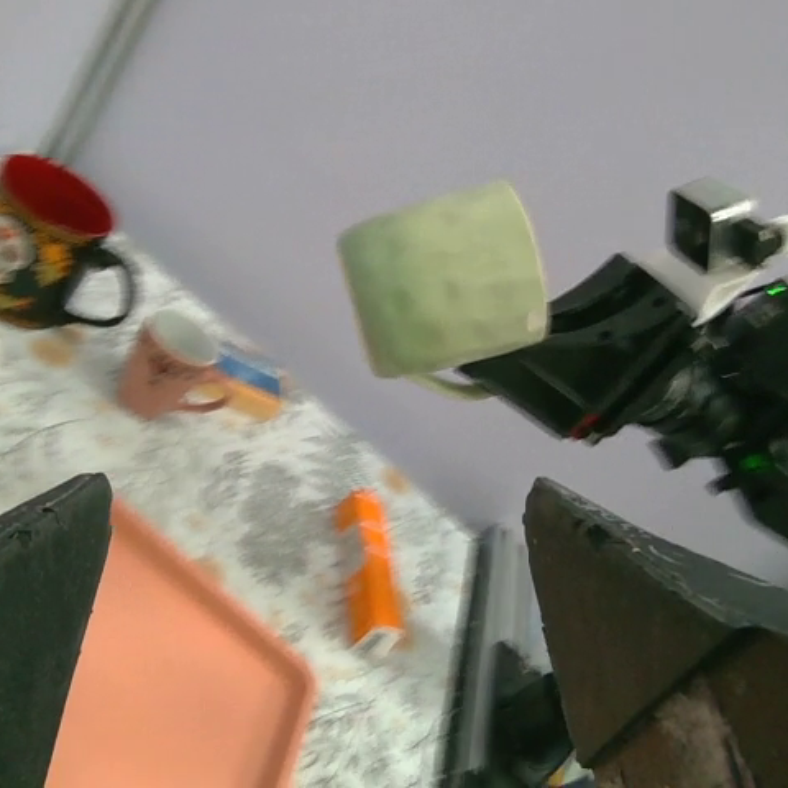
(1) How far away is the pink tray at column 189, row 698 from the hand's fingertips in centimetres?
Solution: roughly 36.0 cm
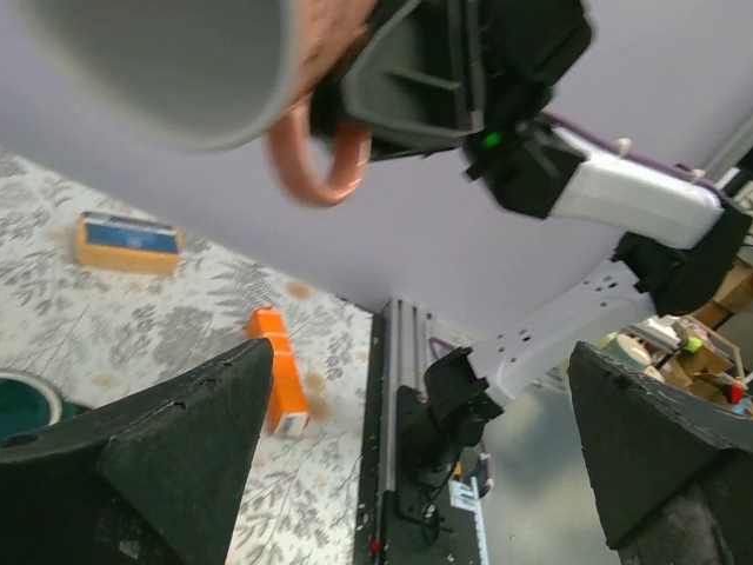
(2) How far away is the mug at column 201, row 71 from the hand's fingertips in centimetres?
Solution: roughly 9.7 cm
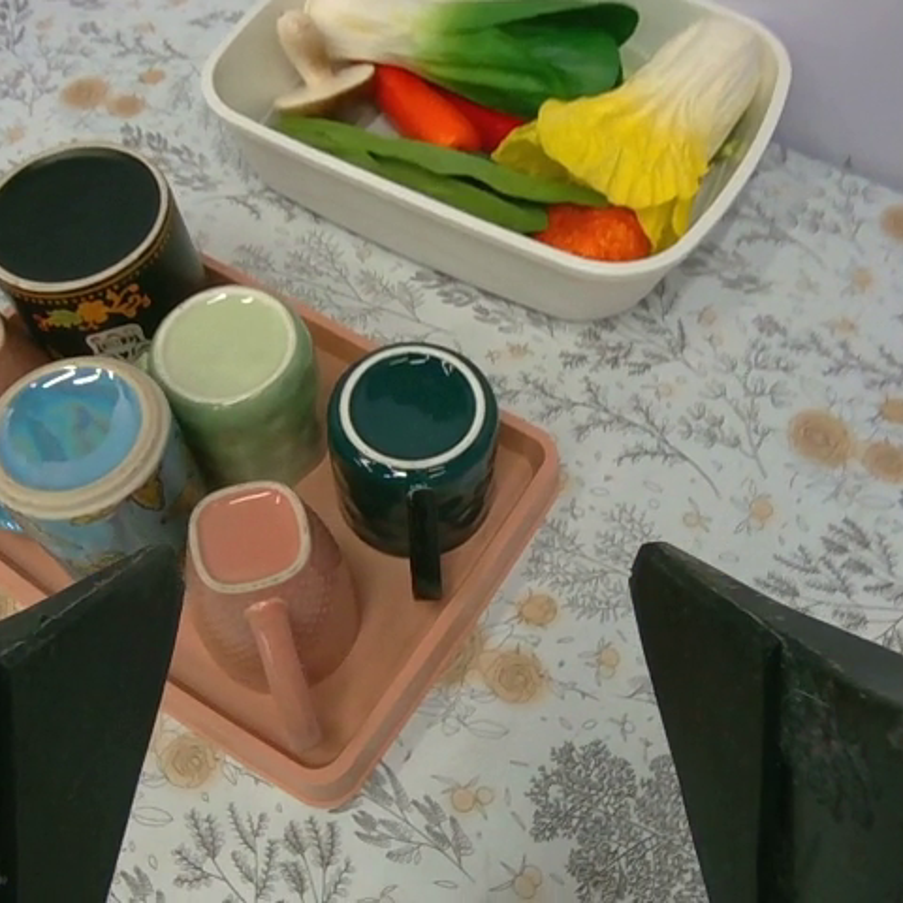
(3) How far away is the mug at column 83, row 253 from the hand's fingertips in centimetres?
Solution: roughly 32.8 cm
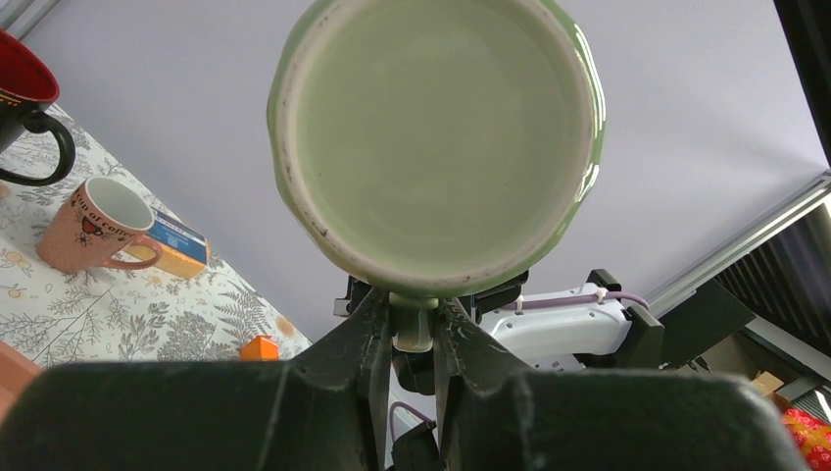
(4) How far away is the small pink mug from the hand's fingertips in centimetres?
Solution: roughly 37.7 cm
